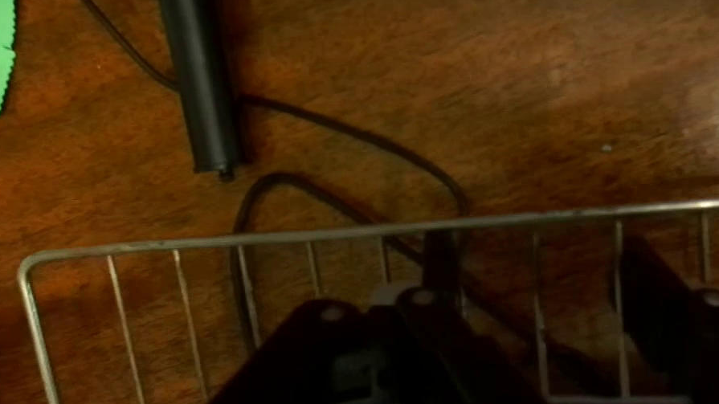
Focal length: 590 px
Operator: How far does pixel (165, 265) sit from the rack at (500, 222)?
1) 5.1 inches
2) 3.4 inches
3) 2.3 inches
Robot: 1
Operator: Kindly provide the distance between pixel (509, 59) and pixel (100, 34).
1) 12.3 inches
2) 6.0 inches
Robot: 2
Operator: Could you estimate how far pixel (509, 59) is from the camera?
1) 3.6 inches
2) 1.7 inches
3) 7.7 inches
4) 16.3 inches
Robot: 3
Operator: Distance of the rack at (500, 222) from the lens?
1) 14.4 inches
2) 26.4 inches
3) 7.9 inches
Robot: 3
Operator: How far is pixel (106, 140) from pixel (95, 363)?
1) 3.6 inches
2) 6.6 inches
Robot: 1
Operator: Along the viewing direction, how far away is pixel (100, 34)?
1) 5.5 inches
2) 15.4 inches
3) 3.2 inches
4) 9.2 inches
Robot: 4
Operator: how far away is pixel (348, 146) from pixel (119, 190)
1) 2.2 inches
2) 3.7 inches
3) 6.2 inches
Robot: 2
Operator: Depth reading at pixel (106, 140)?
1) 5.6 inches
2) 9.4 inches
3) 15.7 inches
Robot: 2
